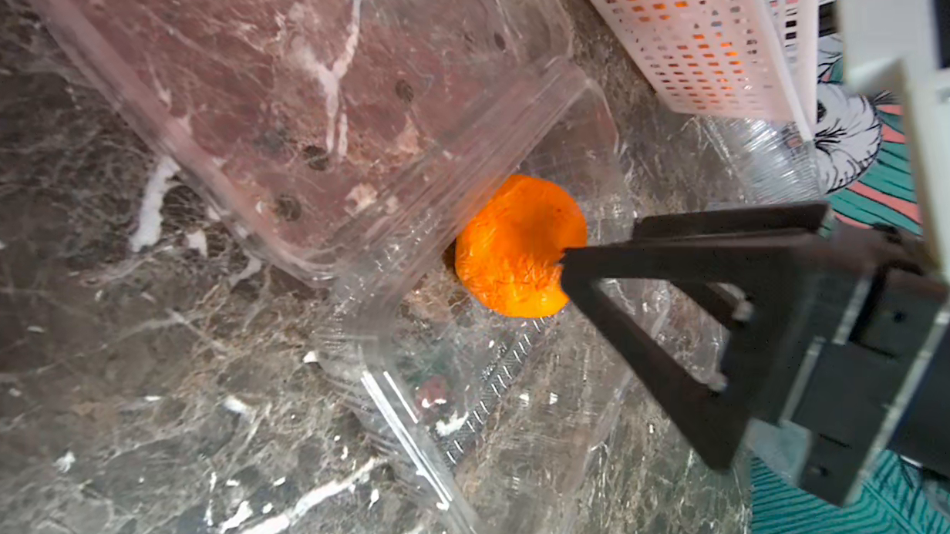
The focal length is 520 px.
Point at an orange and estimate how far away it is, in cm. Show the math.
Pixel: (515, 240)
Endpoints: (499, 313), (540, 179)
Size in the image = sqrt((540 - 499)^2 + (313 - 179)^2) = 140 px
Actual size: about 5.6 cm
Depth = focal length * actual size / size in the image = 520 * 5.6 / 140 = 20.8 cm
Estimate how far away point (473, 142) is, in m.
0.253
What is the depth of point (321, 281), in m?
0.187
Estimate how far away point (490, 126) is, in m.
0.263
